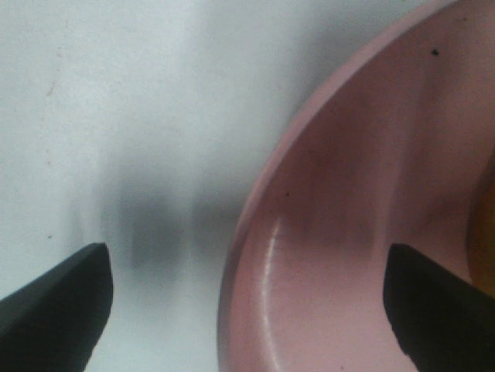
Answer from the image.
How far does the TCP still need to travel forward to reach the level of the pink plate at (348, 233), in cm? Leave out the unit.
1.6

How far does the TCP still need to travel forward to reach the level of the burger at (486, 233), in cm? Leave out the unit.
0.6

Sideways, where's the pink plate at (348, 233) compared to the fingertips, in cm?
right by 3.5

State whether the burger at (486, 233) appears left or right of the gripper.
right

